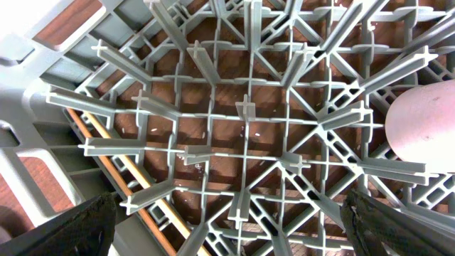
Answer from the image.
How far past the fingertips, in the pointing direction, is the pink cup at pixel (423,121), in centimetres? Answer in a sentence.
Depth-wise, along the approach, the pink cup at pixel (423,121) lies in front of the fingers by 8.4cm.
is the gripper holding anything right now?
No, there's nothing held between the fingers.
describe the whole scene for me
The camera looks down into a grey dish rack with rows of upright tines and a brown surface visible through the grid. A pink cup-like item sits at the right edge, partly out of frame. Dark gripper fingers show in the two bottom corners.
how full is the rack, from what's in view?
Mostly empty
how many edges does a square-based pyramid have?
Eight edges
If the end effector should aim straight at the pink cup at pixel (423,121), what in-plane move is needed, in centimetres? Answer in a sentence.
To point right at the pink cup at pixel (423,121), I need to shift 14.5cm to the right and 0.5cm up.
